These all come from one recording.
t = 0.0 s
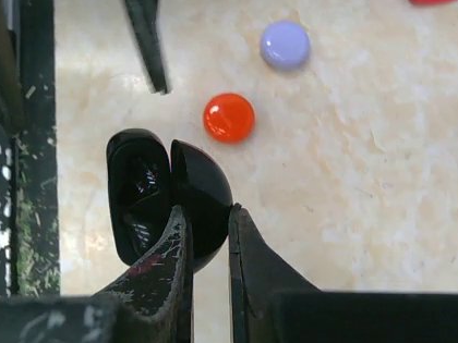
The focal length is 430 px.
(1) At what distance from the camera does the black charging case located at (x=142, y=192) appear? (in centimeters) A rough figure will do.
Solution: 15 cm
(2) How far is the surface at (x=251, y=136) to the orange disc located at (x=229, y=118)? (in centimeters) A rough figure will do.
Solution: 3 cm
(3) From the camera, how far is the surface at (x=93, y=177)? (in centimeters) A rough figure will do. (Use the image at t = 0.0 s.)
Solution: 40 cm
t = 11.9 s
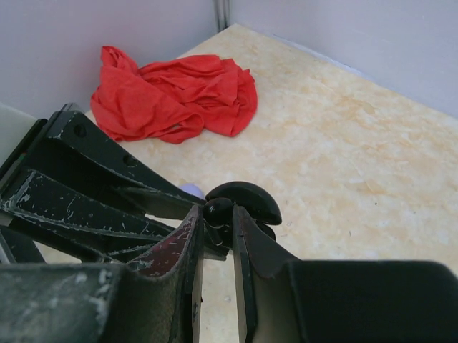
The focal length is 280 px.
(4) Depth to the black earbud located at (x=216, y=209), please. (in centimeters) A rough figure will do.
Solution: 14 cm
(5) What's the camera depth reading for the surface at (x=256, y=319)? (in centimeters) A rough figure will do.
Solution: 6 cm
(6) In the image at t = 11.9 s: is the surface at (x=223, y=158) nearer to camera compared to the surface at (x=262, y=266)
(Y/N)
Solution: N
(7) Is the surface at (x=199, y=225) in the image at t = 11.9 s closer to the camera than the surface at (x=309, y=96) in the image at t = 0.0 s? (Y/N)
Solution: Y
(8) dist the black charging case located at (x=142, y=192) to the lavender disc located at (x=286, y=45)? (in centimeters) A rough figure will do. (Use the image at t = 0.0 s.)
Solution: 31 cm
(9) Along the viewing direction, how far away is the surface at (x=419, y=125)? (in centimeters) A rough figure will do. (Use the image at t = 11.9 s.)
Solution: 53 cm
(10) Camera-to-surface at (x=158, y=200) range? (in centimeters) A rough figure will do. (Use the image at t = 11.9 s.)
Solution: 18 cm
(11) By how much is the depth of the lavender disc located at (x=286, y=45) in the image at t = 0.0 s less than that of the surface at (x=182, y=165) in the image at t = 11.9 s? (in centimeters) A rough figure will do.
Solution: 11 cm
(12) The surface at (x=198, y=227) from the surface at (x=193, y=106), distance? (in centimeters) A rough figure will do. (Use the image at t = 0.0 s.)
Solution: 28 cm
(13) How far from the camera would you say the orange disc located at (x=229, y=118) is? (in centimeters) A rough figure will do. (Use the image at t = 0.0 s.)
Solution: 40 cm
